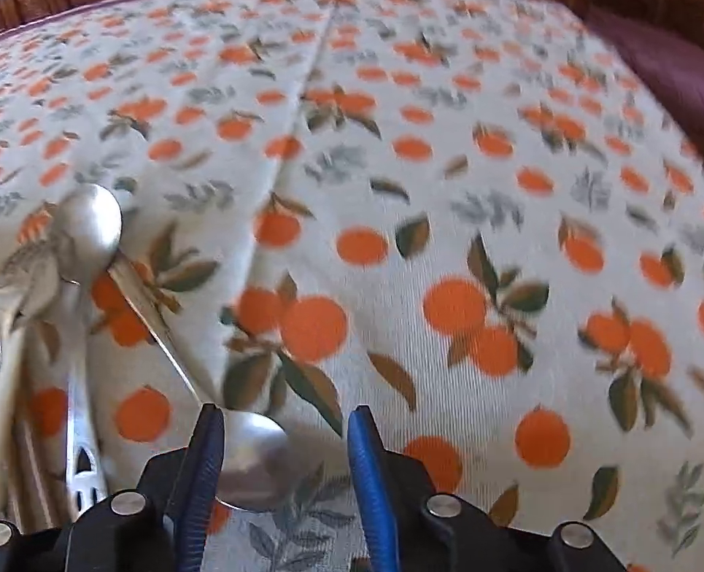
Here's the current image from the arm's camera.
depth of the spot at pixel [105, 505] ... 67 mm.
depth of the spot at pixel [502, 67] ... 315 mm.
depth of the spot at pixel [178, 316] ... 166 mm.
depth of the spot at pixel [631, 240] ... 199 mm.
